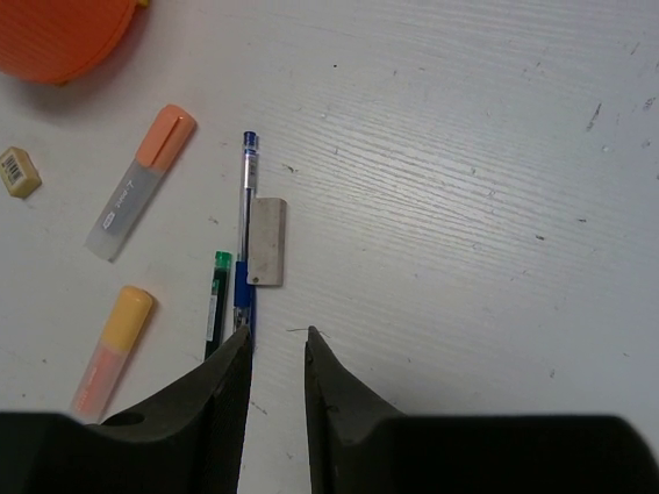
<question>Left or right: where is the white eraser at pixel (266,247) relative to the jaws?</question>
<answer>left</answer>
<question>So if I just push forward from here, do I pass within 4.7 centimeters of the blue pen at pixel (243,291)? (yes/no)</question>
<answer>no</answer>
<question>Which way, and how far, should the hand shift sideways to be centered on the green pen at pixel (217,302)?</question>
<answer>4.6 centimeters left</answer>
